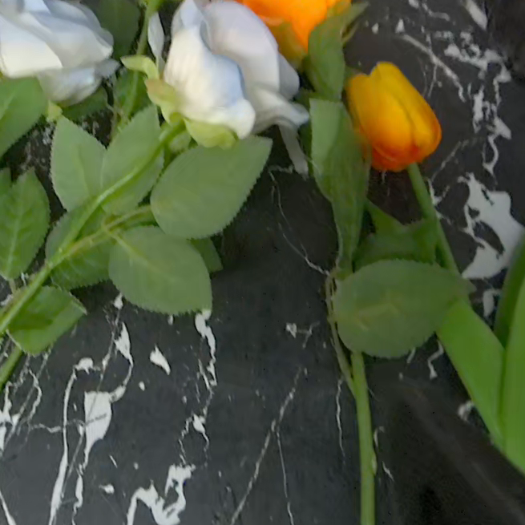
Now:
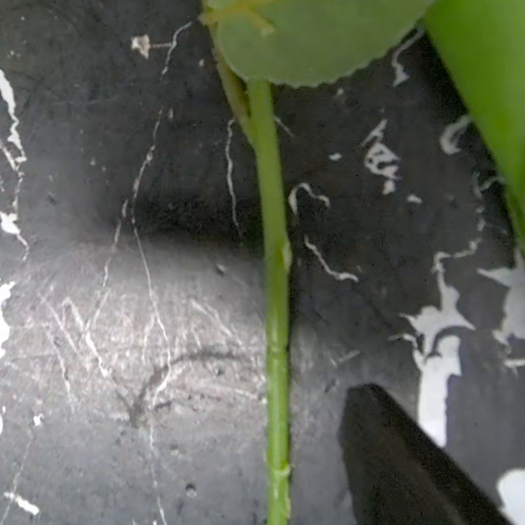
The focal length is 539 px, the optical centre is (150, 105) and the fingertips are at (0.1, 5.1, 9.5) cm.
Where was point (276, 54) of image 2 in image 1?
[368, 340]
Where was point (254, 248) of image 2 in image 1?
[351, 468]
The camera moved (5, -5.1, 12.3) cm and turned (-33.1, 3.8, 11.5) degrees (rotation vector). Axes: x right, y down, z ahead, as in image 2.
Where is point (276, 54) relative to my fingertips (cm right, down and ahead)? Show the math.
Same point in image 1: (368, 340)
Lens distortion: small, but non-square pixels can throw off triangulation
Depth by eye ≈ 9.7 cm
Right of the camera = (x − centre x) × depth ÷ focal length = (276 − 150) × 9.7 ÷ 539 = 2.3 cm
Down from the camera = (y − centre y) × depth ÷ focal length = (54 − 105) × 9.7 ÷ 539 = -0.9 cm
Offset = (right, down, depth) − fingertips = (2.3, -0.9, 9.7) − (0.1, 5.1, 9.5) = (2.2, -6.0, 0.2) cm
Is that point where the fingertips would close? no
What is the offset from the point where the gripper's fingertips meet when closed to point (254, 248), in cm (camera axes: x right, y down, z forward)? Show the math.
Same point in image 1: (351, 468)
Lens distortion: small, but non-square pixels can throw off triangulation
Depth by eye ≈ 12.3 cm
Right of the camera ≈ 2.4 cm
Down from the camera ≈ 3.1 cm
Offset = (right, down, depth) − fingertips = (2.4, 3.1, 12.3) − (0.1, 5.1, 9.5) = (2.3, -2.0, 2.8) cm
Is that point where the fingertips would close? no
